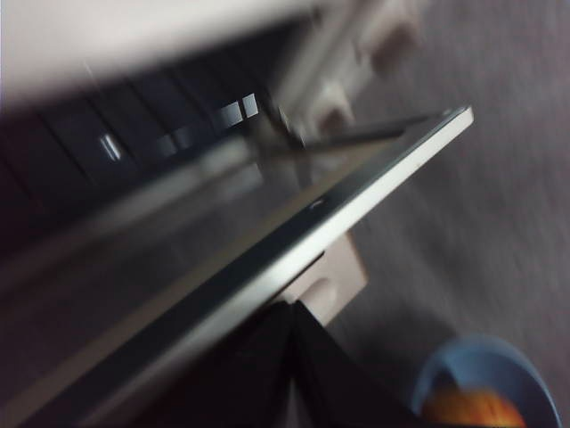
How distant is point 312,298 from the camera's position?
0.414ft

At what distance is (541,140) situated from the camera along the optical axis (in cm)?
47.9

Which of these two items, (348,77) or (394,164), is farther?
(348,77)

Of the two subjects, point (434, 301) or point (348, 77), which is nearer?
point (348, 77)

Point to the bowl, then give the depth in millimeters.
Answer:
[481,366], 294 millimeters

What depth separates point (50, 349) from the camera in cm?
23.3

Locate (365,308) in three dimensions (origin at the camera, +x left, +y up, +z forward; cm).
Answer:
(-5.8, -7.5, 32.0)

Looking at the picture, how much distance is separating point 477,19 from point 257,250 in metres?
0.565

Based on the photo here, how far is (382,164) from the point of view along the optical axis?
0.134 m

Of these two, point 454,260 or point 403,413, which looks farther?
point 454,260

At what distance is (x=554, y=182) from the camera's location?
0.456 metres

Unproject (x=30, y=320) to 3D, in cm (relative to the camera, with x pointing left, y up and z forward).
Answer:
(15.1, -6.1, 23.5)

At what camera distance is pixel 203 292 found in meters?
0.103

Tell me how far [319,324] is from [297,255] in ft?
0.061

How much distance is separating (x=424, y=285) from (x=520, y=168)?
0.665ft

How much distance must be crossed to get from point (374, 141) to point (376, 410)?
0.406 feet

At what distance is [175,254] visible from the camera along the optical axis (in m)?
0.272

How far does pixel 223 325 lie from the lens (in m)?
0.096
